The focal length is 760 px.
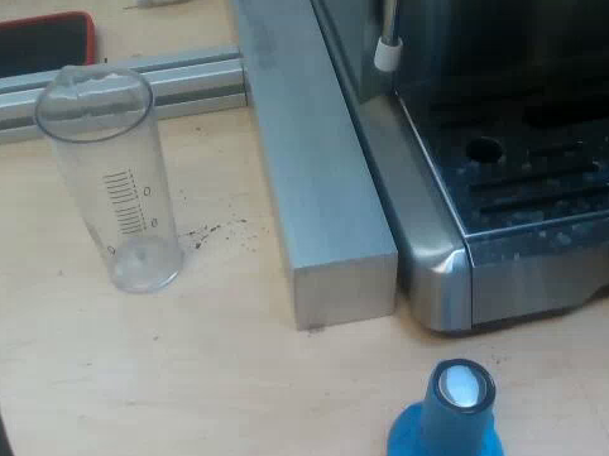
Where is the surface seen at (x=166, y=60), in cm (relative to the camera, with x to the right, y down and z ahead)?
(-8.9, -10.9, 50.0)

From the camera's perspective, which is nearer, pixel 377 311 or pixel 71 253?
pixel 377 311

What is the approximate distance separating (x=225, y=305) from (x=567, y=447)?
180 millimetres

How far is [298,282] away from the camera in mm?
363

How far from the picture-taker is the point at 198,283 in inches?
16.35

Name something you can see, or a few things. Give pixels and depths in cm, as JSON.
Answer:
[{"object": "blue tamper", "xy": [445, 441], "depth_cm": 30.0}, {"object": "espresso machine", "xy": [532, 187], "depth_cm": 37.7}]

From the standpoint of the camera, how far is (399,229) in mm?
372

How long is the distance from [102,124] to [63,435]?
14.8 cm

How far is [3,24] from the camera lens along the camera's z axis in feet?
1.82

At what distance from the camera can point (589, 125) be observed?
40.5cm

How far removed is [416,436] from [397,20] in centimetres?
20.3

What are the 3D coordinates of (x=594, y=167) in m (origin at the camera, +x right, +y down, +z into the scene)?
(0.143, -0.030, 0.385)

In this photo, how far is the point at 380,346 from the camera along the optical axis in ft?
1.26

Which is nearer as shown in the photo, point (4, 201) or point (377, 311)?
point (377, 311)

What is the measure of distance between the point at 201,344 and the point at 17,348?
9.5cm

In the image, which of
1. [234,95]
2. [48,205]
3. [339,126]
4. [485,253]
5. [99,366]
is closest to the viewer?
[485,253]

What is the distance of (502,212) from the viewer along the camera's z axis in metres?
0.37

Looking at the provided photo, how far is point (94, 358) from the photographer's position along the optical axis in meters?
0.39
